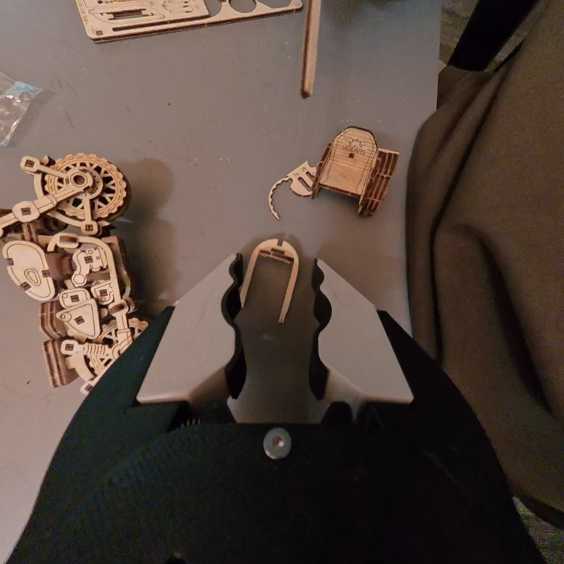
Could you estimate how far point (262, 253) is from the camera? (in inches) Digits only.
5.9
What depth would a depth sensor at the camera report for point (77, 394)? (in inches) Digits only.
5.1
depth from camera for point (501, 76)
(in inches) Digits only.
6.2
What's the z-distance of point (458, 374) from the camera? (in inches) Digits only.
5.6
